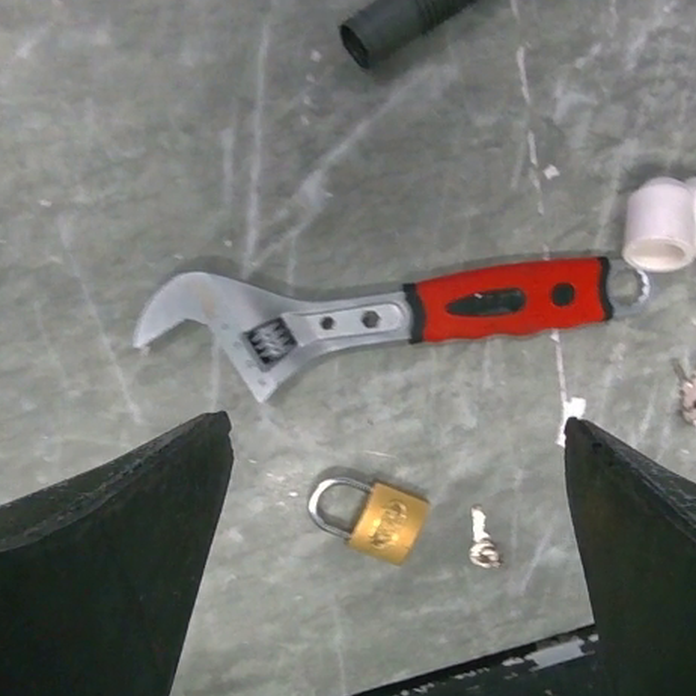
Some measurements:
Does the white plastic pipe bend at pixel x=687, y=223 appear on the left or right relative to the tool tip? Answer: right
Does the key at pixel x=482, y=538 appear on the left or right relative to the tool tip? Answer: right
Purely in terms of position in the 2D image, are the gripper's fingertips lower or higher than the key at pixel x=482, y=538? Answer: higher
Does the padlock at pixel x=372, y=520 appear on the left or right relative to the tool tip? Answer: left
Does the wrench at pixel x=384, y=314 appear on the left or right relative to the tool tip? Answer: left
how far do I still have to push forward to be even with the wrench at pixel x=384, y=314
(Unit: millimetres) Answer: about 131 mm
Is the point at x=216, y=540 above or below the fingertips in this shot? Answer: below
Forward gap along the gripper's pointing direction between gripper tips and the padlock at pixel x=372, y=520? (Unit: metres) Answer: about 0.060 m
